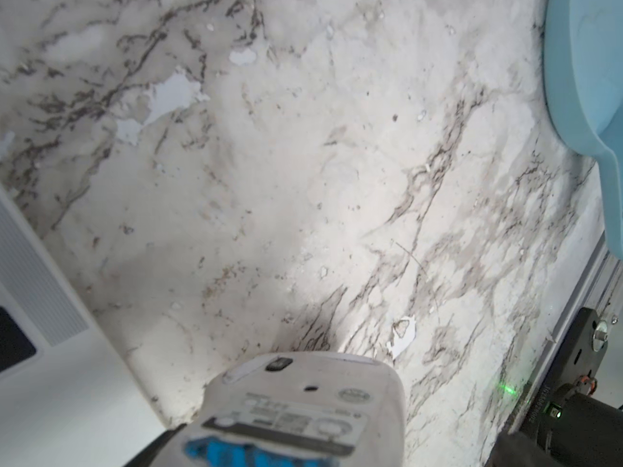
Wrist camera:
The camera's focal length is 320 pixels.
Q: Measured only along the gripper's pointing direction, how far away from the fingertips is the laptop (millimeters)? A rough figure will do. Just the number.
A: 7
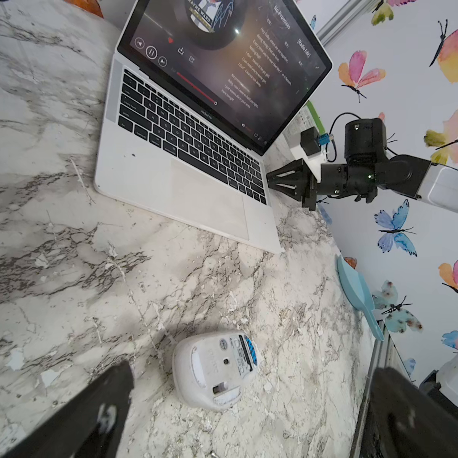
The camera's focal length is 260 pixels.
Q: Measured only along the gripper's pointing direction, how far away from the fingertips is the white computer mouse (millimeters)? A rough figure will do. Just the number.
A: 107
